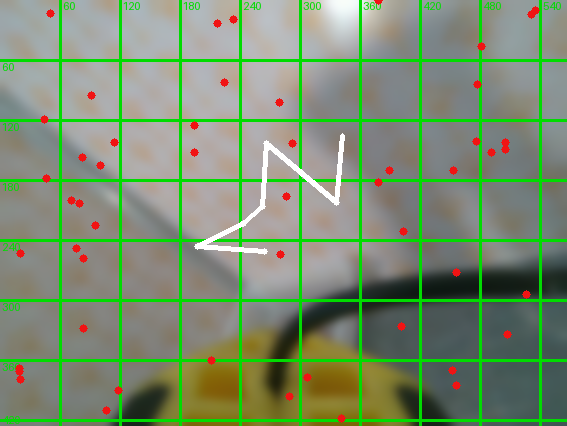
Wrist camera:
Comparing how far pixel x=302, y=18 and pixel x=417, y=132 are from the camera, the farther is pixel x=417, y=132.
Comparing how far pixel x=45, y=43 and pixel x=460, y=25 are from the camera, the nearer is pixel x=460, y=25.
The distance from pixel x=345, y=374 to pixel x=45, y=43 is 28.0 inches.
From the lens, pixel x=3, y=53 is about 24.3 inches away.
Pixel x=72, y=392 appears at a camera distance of 25.8 inches.
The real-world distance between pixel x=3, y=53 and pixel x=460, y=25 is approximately 28.2 inches.
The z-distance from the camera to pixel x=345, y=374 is 2.8 inches.
